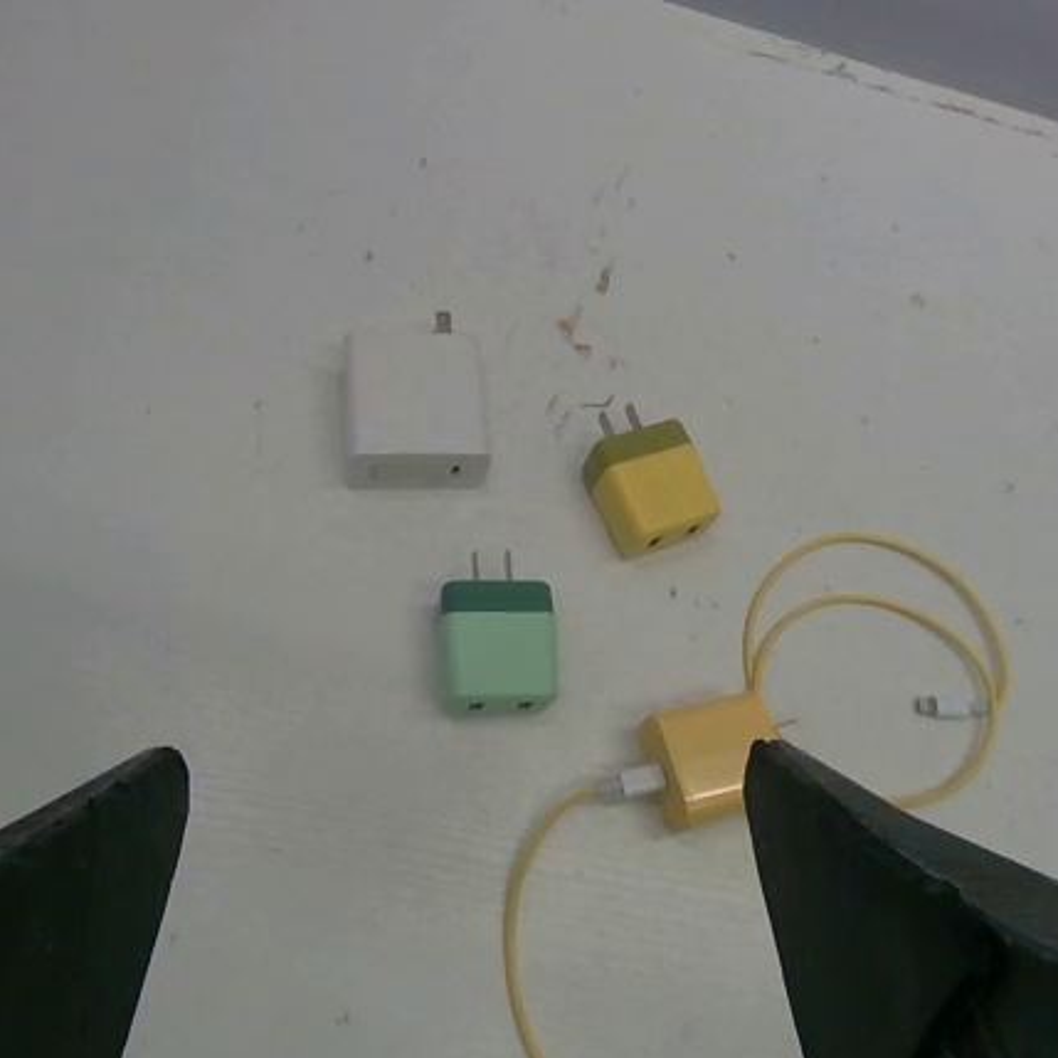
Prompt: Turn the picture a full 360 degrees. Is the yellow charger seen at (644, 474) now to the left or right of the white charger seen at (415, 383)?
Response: right

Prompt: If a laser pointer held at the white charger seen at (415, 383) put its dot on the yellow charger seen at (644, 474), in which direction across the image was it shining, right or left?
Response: right

